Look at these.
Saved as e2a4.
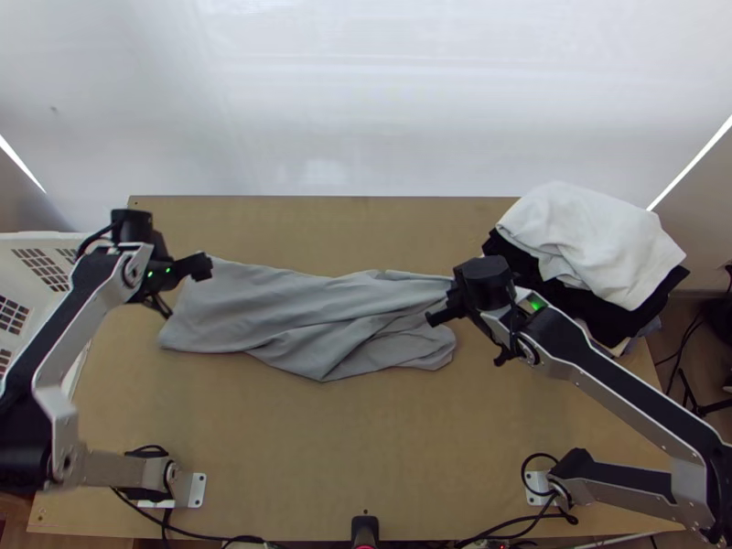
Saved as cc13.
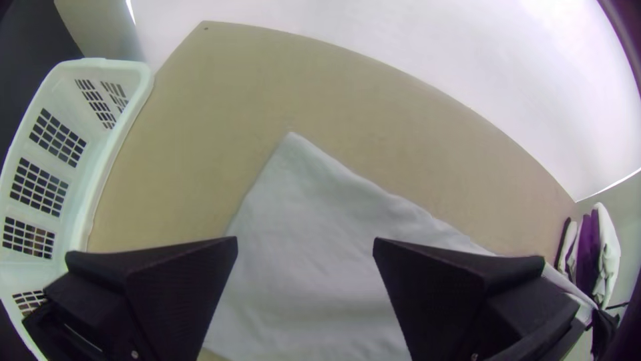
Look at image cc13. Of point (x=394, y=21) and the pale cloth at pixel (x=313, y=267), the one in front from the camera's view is the pale cloth at pixel (x=313, y=267).
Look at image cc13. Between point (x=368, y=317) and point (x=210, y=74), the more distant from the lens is point (x=210, y=74).
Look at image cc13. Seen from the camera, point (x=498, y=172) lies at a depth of 11.3 in.
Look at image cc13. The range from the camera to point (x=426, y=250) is 2.8 in.
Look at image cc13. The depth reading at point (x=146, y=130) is 9.0 in.
